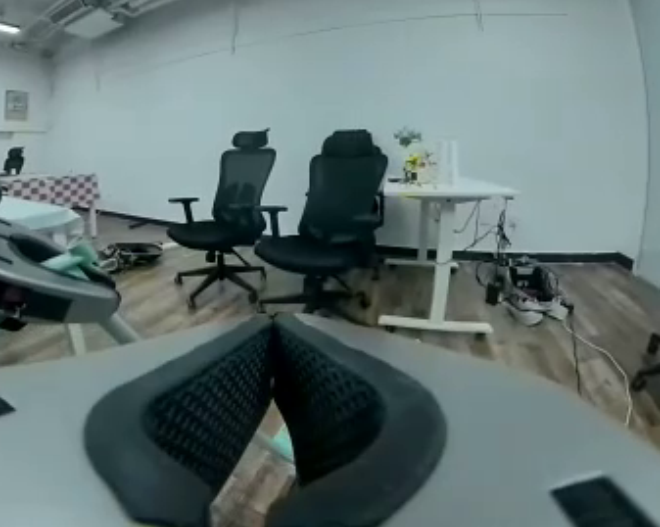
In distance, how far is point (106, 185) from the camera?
3439mm

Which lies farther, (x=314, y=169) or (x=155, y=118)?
(x=155, y=118)

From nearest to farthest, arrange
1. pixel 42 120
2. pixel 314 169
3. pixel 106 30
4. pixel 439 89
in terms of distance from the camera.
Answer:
1. pixel 314 169
2. pixel 439 89
3. pixel 106 30
4. pixel 42 120

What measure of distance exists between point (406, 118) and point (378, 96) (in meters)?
0.306

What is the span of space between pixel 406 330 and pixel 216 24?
339.5 cm

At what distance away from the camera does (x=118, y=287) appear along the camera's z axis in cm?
183.9

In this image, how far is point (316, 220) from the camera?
1.802 meters

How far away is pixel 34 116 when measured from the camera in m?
3.091

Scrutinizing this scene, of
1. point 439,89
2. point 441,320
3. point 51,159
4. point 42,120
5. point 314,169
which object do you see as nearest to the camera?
point 441,320

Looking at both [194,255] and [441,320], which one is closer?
[441,320]

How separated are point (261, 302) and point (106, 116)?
12.356 ft

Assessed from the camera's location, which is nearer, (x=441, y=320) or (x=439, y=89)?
(x=441, y=320)

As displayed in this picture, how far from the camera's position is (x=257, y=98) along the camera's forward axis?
2.535 metres

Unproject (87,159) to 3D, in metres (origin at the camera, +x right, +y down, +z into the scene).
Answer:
(-3.726, -1.371, 3.421)

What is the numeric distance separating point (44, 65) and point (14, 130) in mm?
1333

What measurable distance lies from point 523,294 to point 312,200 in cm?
144.9

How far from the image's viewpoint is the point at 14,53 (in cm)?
230.0

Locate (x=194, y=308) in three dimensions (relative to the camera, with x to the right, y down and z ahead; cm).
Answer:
(-80.5, 30.8, 174.4)

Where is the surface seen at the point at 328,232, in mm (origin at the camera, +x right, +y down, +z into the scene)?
(-10, -180, 1758)

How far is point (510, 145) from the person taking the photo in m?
2.167

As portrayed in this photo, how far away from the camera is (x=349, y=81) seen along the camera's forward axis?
2.294 metres

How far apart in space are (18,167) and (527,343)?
5141mm

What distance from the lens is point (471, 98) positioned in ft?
6.938
